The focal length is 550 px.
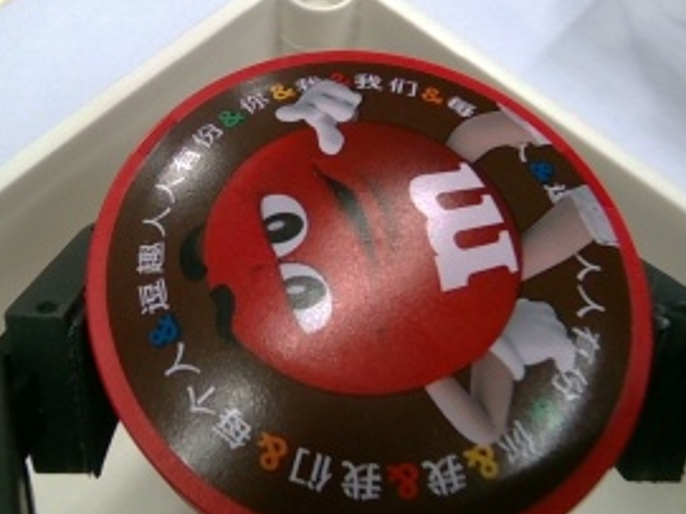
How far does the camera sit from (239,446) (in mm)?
61

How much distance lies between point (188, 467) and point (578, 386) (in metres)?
0.047

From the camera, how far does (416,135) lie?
0.084 metres

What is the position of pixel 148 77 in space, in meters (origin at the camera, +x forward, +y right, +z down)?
(0.108, -0.040, -0.037)

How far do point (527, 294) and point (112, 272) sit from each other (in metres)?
0.054

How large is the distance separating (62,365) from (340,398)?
0.037 meters

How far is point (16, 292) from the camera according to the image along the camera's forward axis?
110 mm

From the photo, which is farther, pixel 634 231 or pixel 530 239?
pixel 634 231

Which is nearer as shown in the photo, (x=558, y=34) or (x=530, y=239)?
(x=530, y=239)

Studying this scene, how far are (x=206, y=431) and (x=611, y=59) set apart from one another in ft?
0.784

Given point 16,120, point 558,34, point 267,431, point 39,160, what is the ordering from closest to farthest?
1. point 267,431
2. point 39,160
3. point 16,120
4. point 558,34

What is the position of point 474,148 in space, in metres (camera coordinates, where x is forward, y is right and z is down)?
(0.084, 0.019, -0.016)

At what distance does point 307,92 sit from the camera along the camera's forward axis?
8.5cm

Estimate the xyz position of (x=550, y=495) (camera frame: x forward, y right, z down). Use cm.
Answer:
(6.4, 2.2, 2.6)

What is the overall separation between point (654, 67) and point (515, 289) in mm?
208

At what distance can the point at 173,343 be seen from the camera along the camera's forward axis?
2.60 inches

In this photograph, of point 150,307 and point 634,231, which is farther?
point 634,231

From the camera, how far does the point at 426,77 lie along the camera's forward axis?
89 mm

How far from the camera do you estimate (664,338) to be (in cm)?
7.8

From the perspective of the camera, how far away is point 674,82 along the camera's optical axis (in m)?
0.232

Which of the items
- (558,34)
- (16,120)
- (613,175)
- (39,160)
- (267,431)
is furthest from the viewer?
(558,34)

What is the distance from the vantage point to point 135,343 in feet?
0.215

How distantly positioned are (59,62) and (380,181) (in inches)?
7.22
